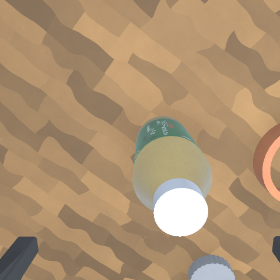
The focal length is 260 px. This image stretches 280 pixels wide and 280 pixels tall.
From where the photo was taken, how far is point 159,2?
24.9cm

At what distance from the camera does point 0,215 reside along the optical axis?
1.023 ft

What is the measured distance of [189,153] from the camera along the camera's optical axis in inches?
6.78

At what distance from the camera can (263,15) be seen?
0.250 meters

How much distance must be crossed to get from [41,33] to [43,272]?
0.286m

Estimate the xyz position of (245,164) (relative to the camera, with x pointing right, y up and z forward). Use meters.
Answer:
(0.119, -0.027, 0.290)

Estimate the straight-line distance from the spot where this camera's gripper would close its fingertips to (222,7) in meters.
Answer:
0.233

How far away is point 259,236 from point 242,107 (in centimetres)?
16.2

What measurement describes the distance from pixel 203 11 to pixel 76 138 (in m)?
0.183

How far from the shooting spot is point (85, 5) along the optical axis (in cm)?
25.1

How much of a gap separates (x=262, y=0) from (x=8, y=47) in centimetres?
25.4

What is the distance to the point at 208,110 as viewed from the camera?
27.5 cm

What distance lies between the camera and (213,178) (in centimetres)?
29.5

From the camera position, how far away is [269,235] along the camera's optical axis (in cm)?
31.4

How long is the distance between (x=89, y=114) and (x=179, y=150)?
0.137m

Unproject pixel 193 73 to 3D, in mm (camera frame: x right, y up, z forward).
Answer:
(56, 68, 266)

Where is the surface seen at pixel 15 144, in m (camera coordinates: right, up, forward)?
(-0.137, -0.006, 0.288)

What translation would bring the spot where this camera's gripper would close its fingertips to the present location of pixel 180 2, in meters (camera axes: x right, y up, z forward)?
(0.033, 0.178, 0.136)

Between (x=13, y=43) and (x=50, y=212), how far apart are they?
19.1 cm

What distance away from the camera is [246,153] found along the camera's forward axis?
0.942 ft
